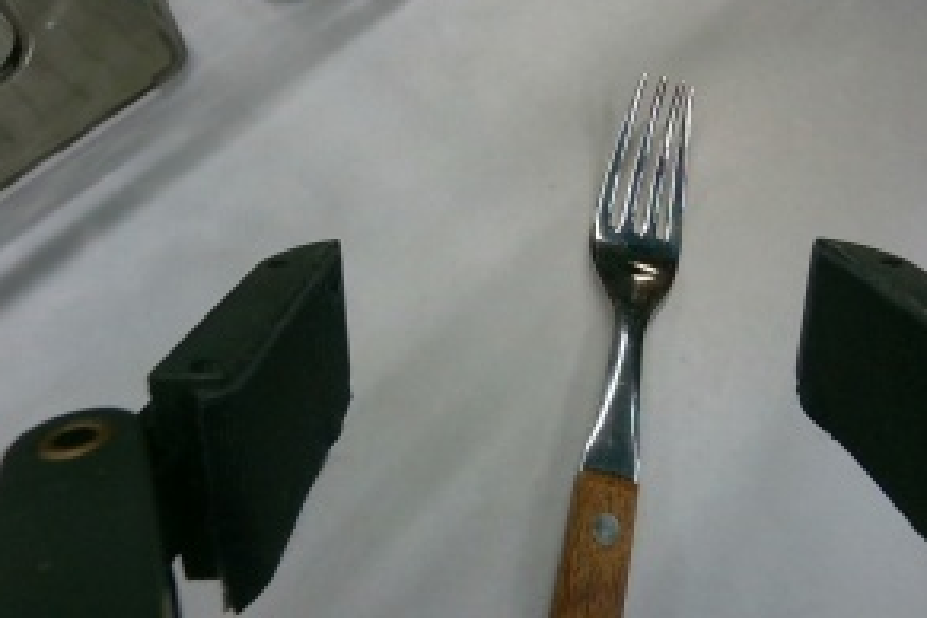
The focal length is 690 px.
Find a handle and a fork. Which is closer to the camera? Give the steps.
Handle: pixel (600, 517), depth ≈ 14.1 cm
Fork: pixel (638, 211), depth ≈ 18.7 cm
Comparison: 14.1 < 18.7
Answer: handle
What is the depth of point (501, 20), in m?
0.211
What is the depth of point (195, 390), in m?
0.063
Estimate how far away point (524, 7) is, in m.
0.214
